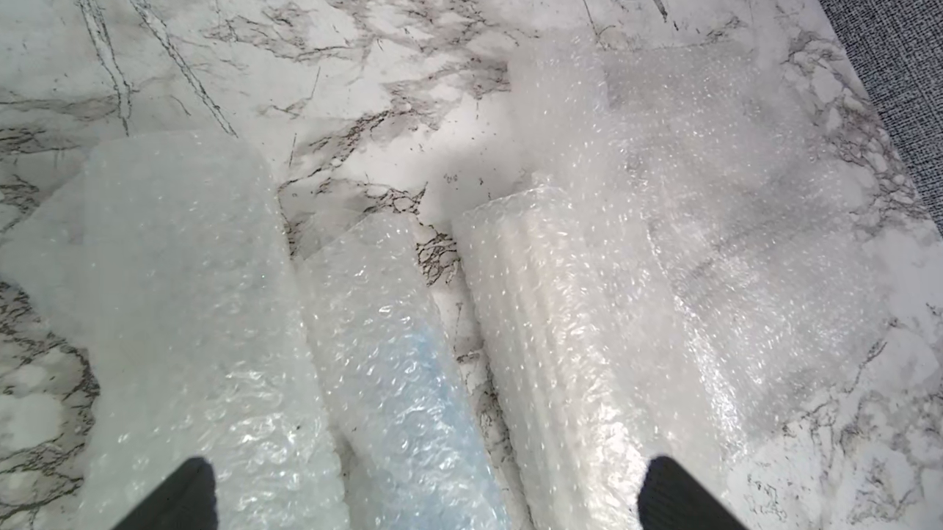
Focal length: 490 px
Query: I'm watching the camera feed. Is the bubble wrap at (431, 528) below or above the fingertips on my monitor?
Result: below
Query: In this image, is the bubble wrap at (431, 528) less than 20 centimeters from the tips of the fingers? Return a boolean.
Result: true
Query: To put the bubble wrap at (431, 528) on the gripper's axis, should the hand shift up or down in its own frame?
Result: down
